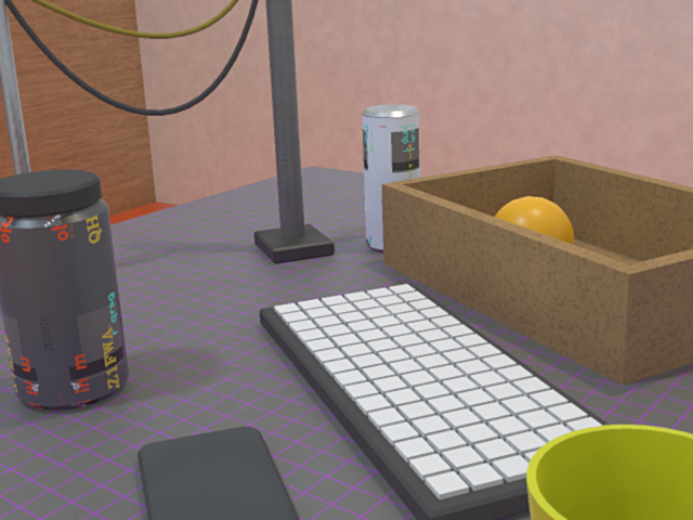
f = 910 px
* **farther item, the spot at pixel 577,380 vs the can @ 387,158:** the can @ 387,158
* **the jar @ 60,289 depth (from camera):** 547 millimetres
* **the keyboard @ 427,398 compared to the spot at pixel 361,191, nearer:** the keyboard @ 427,398
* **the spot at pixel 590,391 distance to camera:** 573 millimetres
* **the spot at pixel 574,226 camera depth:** 872 millimetres
